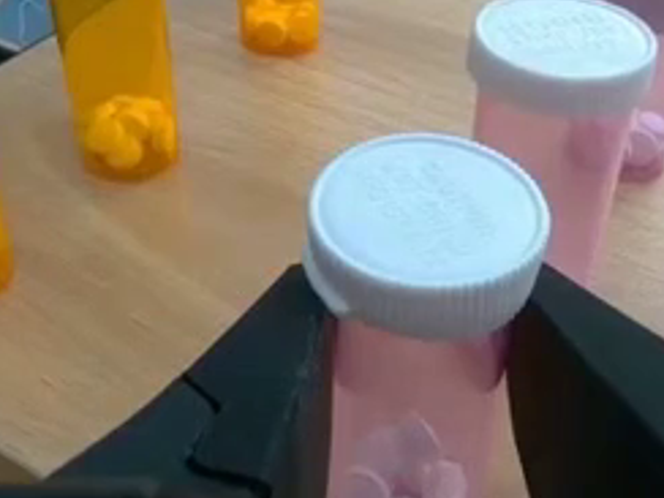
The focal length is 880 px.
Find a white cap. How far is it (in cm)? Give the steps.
Position in the image: (428, 210)
Edges: (307, 211), (539, 257)
Size in pixels = sqrt((539 - 307)^2 + (257 - 211)^2) = 237 px
Real size: about 2.4 cm
Distance = focal length * real size / size in pixels = 880 * 2.4 / 237 = 8.9 cm
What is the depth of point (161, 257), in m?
0.177
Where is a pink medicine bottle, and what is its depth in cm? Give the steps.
Position in the image: (561, 50)
Edges: (477, 106), (625, 152)
Size in pixels = sqrt((625 - 477)^2 + (152 - 106)^2) = 155 px
Real size: about 2.3 cm
Distance = focal length * real size / size in pixels = 880 * 2.3 / 155 = 13.1 cm
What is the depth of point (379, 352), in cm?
8.7
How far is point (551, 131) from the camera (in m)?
0.127
